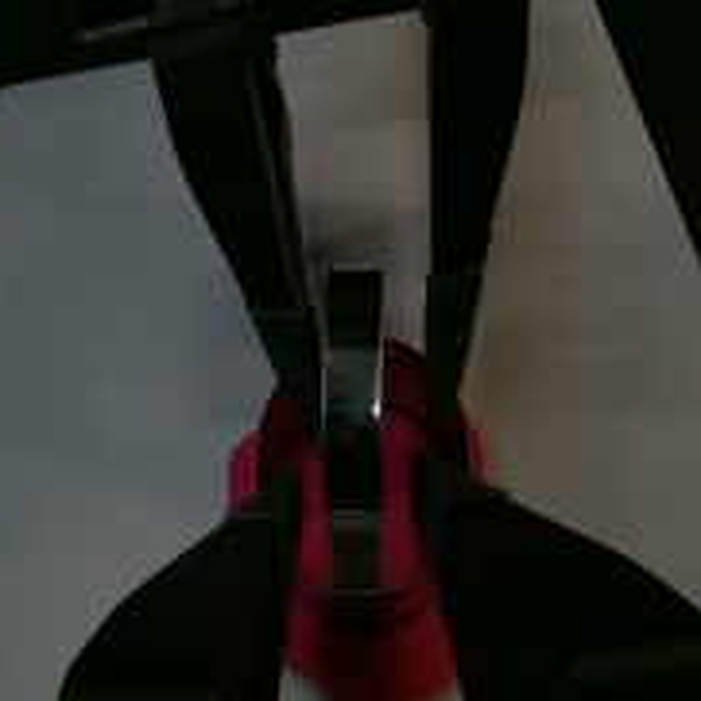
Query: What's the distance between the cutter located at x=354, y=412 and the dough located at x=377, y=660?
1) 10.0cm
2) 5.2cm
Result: 2) 5.2cm
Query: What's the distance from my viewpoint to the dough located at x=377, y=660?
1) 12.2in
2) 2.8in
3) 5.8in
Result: 3) 5.8in
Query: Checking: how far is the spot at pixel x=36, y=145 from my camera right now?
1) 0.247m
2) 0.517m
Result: 1) 0.247m
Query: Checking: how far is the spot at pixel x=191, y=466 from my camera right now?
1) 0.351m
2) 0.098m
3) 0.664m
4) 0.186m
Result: 4) 0.186m
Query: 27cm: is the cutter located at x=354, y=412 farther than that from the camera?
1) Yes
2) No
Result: 2) No
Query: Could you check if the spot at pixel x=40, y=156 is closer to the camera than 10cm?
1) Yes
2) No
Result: 2) No
